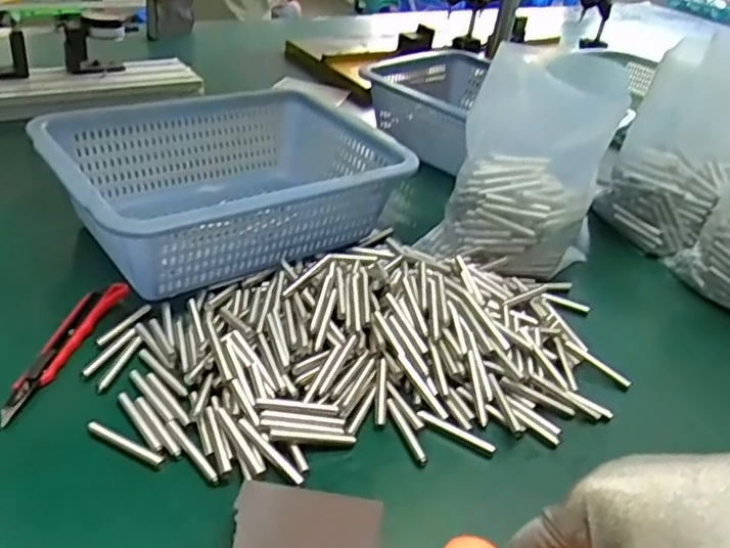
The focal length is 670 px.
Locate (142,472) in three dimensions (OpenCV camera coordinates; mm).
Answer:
(-137, 123, 415)

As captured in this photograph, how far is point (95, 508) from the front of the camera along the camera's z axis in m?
0.393

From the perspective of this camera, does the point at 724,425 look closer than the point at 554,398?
No

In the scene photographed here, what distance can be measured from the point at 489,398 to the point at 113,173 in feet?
1.439

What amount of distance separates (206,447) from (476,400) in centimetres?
19.7

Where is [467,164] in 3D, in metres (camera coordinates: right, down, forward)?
(0.102, -0.109, 0.671)

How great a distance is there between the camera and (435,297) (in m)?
0.558

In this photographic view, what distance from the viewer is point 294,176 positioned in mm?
812

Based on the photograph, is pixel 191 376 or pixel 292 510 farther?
pixel 191 376

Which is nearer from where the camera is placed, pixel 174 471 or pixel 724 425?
pixel 174 471

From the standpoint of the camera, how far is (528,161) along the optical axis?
2.240 ft

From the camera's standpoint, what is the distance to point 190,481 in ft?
1.360

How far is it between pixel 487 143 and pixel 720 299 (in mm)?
279

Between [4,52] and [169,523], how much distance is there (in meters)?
0.759

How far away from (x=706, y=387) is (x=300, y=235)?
0.396 m

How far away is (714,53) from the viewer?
0.764m

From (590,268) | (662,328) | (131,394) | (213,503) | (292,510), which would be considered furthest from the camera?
(590,268)

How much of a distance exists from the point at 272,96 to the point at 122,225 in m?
0.328

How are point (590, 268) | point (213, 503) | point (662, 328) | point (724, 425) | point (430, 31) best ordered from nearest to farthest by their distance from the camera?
point (213, 503) → point (724, 425) → point (662, 328) → point (590, 268) → point (430, 31)

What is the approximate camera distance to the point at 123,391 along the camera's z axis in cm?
46.7

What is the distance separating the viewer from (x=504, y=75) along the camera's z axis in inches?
24.59

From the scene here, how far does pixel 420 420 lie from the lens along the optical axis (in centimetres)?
47.6

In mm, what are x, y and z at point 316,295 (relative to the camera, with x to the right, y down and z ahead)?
(-40, 18, 555)
